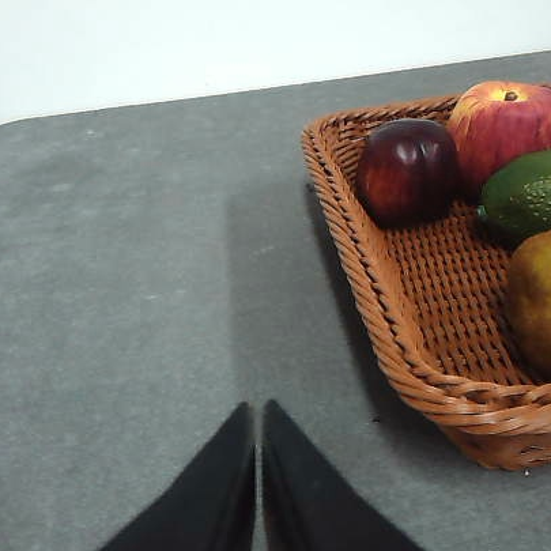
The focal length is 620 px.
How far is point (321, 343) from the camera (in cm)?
31.8
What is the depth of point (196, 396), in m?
0.295
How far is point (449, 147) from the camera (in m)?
0.364
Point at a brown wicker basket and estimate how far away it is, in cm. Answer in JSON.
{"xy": [429, 280], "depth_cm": 33.6}
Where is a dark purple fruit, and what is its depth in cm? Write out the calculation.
Location: (407, 165)
Edges: (406, 119), (406, 223)
Span in the image = 223 - 119 = 104 px
Actual span ≈ 6.2 cm
Distance from the camera = focal length × actual span / span in the image = 620 × 6.2 / 104 = 37.0 cm
